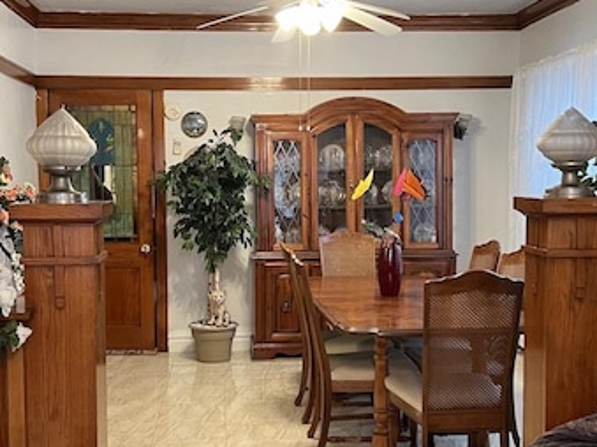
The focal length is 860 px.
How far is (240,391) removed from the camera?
534 centimetres

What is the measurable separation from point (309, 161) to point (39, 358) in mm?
4059

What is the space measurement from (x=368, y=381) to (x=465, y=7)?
11.0 feet

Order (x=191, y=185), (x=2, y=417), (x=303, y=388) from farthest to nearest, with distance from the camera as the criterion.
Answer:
(x=191, y=185) > (x=303, y=388) > (x=2, y=417)

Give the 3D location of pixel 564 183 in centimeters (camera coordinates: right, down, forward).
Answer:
(79, -12, 258)

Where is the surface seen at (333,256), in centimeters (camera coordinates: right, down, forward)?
(23, 21, 560)

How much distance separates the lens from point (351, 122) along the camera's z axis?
630 centimetres

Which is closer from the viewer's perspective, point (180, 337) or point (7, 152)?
point (7, 152)

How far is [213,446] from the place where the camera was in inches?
168

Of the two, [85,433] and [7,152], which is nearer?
[85,433]

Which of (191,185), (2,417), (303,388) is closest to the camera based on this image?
(2,417)

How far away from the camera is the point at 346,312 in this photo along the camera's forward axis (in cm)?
407

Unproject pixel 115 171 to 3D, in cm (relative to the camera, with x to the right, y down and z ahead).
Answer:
(-138, -39, 643)

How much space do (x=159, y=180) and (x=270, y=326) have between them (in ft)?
4.37

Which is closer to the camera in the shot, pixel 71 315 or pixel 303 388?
pixel 71 315

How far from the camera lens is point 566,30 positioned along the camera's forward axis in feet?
18.6

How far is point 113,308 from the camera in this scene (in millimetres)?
6454

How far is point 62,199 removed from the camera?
7.80ft

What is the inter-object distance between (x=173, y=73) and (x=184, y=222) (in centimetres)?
115

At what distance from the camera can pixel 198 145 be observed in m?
6.47

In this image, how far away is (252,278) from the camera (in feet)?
21.2

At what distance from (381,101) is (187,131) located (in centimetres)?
146

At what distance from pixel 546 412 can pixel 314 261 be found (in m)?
3.78
